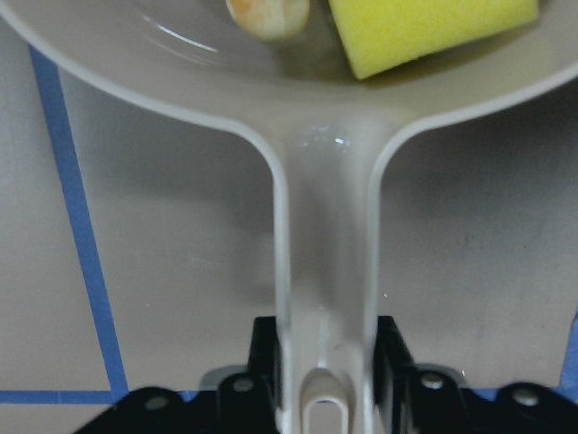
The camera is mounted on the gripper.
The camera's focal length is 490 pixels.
How far does pixel (276, 353) sit from pixel (1, 403)?
(A) 36.1 cm
(B) 21.0 cm

B

Please verify whether the lens is less than 10 cm from pixel (115, 55).
(A) Yes
(B) No

B

Which lies at the greater depth: pixel (306, 276) or pixel (276, 353)?
(A) pixel (306, 276)
(B) pixel (276, 353)

A

